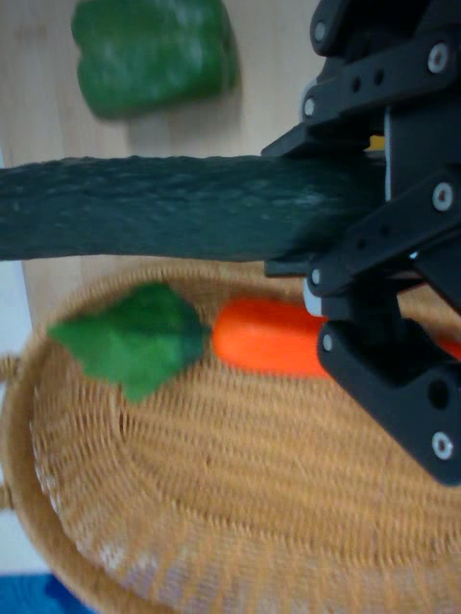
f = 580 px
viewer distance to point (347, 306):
0.14 m
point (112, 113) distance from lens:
0.31 m
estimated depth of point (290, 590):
0.41 m
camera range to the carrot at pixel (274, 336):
0.33 m
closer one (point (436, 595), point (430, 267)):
Point (430, 267)
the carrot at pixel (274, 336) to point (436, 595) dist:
0.22 m
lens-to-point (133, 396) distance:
0.37 m
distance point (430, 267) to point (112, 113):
0.24 m
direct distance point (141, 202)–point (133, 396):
0.23 m
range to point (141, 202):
0.16 m
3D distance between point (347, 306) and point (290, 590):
0.33 m
